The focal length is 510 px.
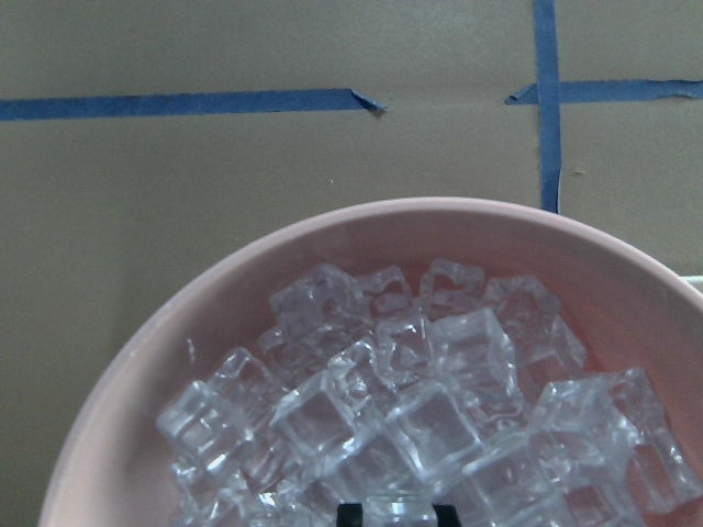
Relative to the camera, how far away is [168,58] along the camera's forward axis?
9.27 inches

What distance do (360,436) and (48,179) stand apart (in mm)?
185

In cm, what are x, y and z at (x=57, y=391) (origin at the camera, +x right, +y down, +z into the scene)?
(-13.3, 5.9, 22.9)

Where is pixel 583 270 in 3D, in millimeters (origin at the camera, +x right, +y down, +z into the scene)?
(70, 3, 153)

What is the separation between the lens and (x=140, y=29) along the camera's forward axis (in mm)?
236

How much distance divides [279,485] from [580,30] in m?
0.231

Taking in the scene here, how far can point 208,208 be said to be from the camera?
232 mm

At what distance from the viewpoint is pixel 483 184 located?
0.230 m

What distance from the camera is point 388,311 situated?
175 millimetres

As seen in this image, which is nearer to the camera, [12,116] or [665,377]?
[665,377]

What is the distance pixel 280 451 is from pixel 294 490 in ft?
0.041

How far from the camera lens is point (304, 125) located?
233mm

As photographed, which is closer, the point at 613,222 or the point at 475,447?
the point at 475,447

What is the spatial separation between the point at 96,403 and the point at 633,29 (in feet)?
0.861

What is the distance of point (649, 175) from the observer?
0.752 feet

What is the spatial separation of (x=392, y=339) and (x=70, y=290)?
15.5 cm

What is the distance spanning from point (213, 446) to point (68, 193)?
0.466 ft

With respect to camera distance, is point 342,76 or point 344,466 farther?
point 342,76

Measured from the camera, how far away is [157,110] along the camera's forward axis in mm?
234

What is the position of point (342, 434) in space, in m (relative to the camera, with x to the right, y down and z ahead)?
(-0.003, 0.055, 0.163)

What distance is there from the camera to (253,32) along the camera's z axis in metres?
0.235
